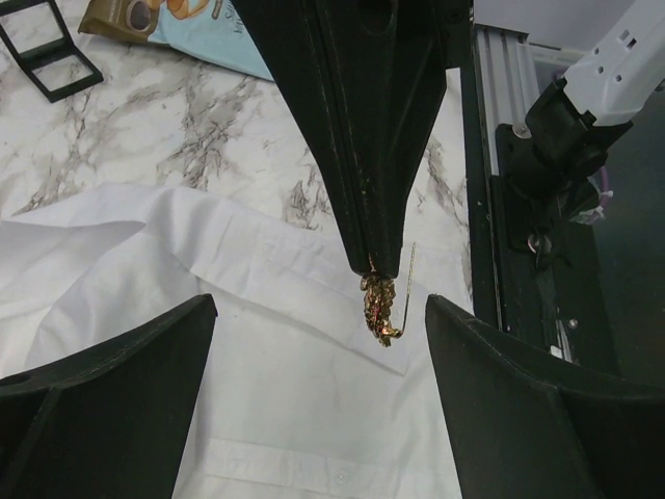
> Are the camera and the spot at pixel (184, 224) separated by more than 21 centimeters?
Yes.
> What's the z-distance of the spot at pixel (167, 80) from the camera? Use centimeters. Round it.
52 centimeters.
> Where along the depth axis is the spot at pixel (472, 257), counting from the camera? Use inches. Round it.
19 inches.
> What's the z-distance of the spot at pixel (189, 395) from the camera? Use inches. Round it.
5 inches.
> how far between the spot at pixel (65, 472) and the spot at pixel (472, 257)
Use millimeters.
456 millimeters.
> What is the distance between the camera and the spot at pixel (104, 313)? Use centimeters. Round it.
31 centimeters.
